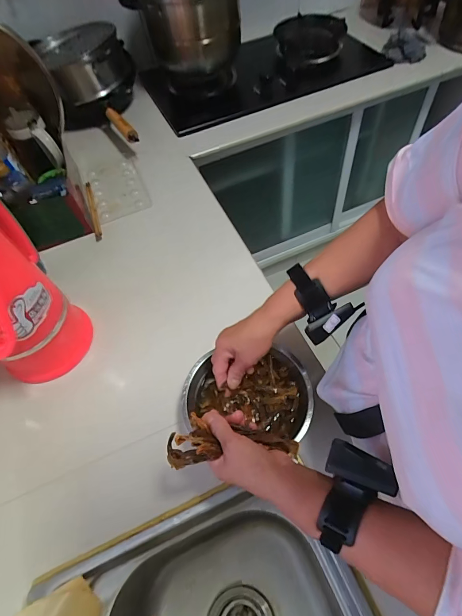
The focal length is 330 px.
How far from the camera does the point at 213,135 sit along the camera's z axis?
3.121 feet

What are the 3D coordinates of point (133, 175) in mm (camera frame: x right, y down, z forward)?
(-245, -336, 885)

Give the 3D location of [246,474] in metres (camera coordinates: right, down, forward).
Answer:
(0.018, 0.182, 0.350)

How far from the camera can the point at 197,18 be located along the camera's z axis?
2.857ft

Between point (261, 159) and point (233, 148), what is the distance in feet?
0.514

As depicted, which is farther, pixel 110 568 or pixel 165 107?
pixel 165 107

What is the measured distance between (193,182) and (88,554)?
2.577ft

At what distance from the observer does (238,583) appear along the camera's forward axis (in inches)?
21.22

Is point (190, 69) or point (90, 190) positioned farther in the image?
point (190, 69)

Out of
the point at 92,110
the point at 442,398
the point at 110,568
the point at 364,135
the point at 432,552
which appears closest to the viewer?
the point at 442,398

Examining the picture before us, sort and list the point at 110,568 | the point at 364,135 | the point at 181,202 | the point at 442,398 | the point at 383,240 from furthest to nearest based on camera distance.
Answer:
1. the point at 364,135
2. the point at 181,202
3. the point at 110,568
4. the point at 383,240
5. the point at 442,398

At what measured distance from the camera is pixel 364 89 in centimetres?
102.1

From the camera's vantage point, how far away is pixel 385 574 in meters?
0.267

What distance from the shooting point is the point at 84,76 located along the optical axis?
3.076ft

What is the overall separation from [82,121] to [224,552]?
1.117 metres

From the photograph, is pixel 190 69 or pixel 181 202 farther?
pixel 190 69

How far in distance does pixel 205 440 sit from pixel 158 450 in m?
0.173

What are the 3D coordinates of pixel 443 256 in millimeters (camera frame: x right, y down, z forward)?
(163, -39, 246)

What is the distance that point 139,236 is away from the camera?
0.800 m

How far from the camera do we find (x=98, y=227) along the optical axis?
2.626ft

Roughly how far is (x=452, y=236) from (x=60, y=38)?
4.234ft

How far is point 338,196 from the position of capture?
4.492 ft

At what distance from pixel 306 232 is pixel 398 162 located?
113.3cm
